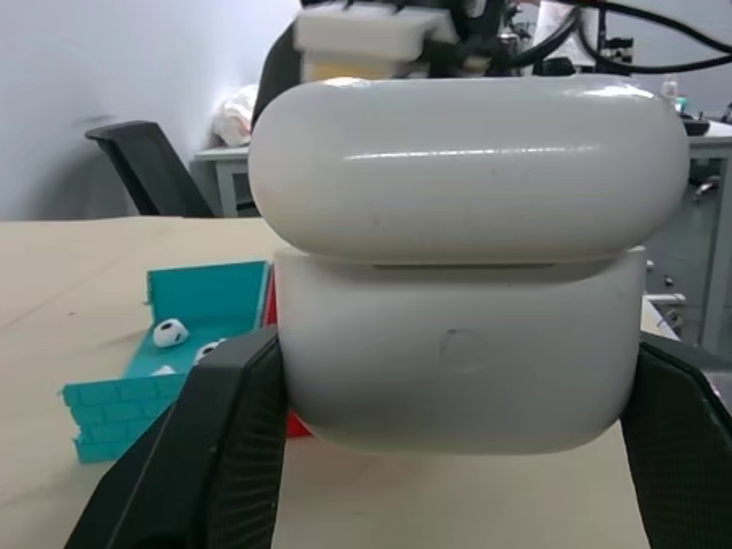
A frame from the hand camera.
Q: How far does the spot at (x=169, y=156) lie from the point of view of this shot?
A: 125.4 cm
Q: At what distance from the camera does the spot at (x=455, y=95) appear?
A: 7.7 cm
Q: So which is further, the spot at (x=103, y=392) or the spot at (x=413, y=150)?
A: the spot at (x=103, y=392)
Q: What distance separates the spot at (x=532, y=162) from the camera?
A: 7.2 cm
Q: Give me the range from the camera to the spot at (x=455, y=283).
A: 7.9 cm
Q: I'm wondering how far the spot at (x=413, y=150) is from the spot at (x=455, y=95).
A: 0.9 cm
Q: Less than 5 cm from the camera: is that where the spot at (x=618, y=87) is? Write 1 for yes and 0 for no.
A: 0
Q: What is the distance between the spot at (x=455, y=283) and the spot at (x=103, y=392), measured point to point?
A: 20.7 cm
